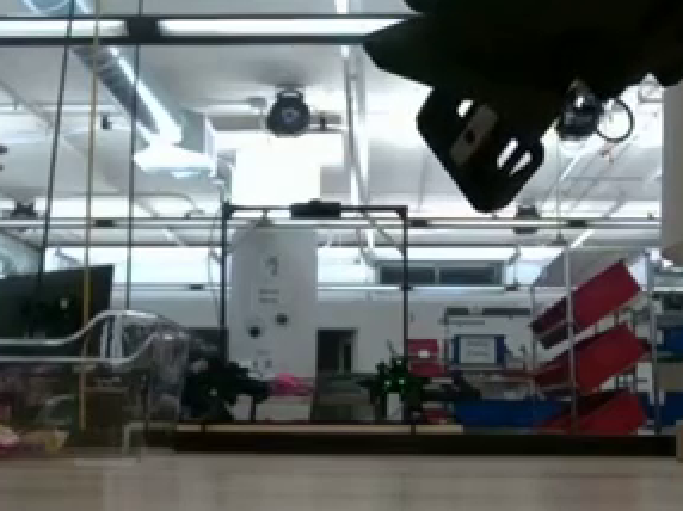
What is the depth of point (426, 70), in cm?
24.3
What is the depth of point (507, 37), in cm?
27.5
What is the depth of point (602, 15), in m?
0.237
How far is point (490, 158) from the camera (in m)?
0.335
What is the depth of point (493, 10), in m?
0.226
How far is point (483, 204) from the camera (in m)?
0.323
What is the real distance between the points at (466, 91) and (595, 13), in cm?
4.5
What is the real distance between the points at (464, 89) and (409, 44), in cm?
2.5
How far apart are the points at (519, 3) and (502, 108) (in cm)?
4.5
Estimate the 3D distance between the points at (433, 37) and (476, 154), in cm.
9.1
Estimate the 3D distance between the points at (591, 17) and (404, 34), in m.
0.057
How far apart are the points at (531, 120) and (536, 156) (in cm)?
3.8
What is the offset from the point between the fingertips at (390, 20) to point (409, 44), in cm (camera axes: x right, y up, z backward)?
0.6, -0.3, -1.2
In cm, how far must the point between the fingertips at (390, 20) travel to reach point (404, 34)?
1.4
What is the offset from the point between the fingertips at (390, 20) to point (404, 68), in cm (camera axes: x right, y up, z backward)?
0.5, -1.0, -1.2
